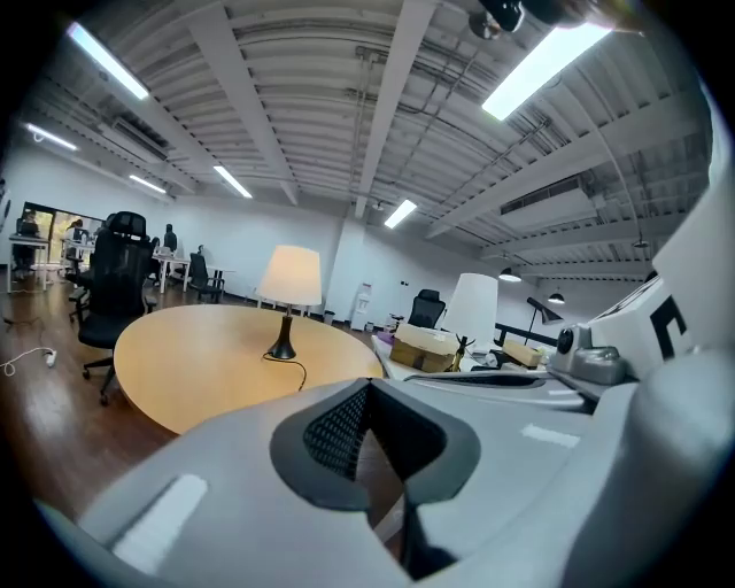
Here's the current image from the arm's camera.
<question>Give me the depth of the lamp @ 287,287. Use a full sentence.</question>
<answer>In camera coordinates, the lamp @ 287,287 has a depth of 0.47 metres.</answer>
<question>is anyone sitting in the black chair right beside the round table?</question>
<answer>no, it's empty</answer>
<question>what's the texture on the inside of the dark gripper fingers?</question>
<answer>a grid of small bumps or holes</answer>
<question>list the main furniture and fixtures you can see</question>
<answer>round table, office chairs, desks, lamps, ceiling lights</answer>
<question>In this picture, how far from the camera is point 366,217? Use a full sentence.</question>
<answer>From the viewpoint of this photo, point 366,217 is 4.07 metres away.</answer>
